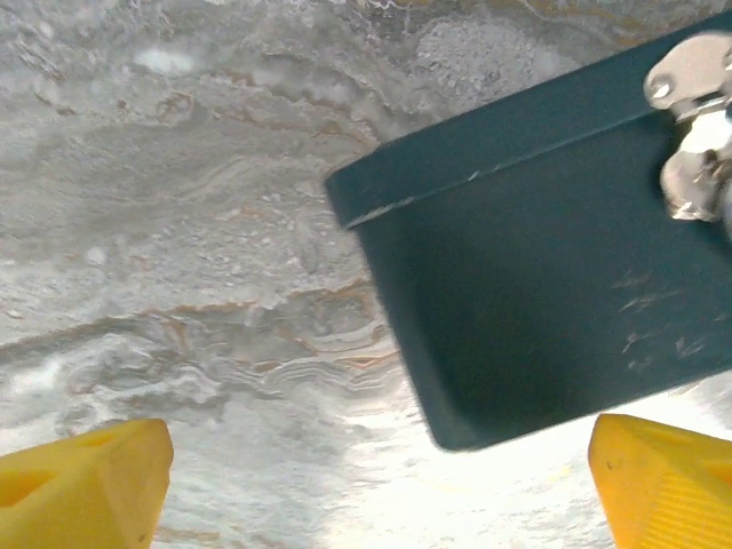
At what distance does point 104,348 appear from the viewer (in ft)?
0.834

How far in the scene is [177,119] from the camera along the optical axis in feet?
0.793

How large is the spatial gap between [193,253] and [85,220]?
0.219ft

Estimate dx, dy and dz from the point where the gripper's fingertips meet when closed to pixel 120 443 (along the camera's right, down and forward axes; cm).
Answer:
(-4.5, -0.6, -1.5)

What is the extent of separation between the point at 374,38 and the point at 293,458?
0.750 feet

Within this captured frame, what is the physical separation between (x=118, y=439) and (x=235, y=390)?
0.579 feet

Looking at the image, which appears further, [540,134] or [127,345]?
[127,345]

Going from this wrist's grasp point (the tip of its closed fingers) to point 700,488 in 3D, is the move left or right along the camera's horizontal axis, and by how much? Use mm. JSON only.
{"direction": "right", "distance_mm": 45}

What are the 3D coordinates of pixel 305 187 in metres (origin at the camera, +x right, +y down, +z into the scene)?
(-0.035, -0.047, 0.238)

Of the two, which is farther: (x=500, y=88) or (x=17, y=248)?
(x=17, y=248)

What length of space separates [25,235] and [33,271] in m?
0.021

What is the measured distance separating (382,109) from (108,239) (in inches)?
6.62

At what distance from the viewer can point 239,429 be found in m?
0.250

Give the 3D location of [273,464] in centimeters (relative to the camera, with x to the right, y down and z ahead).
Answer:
(-5.5, 10.6, 24.9)

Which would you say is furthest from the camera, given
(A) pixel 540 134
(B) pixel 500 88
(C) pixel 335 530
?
(C) pixel 335 530

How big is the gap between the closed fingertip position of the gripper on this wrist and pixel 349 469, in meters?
0.169

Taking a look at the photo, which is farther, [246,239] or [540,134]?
[246,239]

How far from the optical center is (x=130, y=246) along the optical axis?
249mm

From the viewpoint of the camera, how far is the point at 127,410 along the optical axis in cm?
25.5

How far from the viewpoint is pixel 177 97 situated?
241 mm

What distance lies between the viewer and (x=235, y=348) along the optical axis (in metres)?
0.247

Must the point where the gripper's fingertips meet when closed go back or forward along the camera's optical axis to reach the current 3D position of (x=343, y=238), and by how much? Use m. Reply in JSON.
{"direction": "forward", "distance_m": 0.145}

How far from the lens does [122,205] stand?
248 millimetres

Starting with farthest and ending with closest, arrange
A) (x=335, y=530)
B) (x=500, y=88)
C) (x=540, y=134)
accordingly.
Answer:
(x=335, y=530), (x=500, y=88), (x=540, y=134)

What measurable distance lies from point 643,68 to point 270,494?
0.840 ft

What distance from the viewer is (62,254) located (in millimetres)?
253

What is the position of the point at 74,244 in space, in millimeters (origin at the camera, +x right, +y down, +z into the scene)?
(-168, -18, 252)
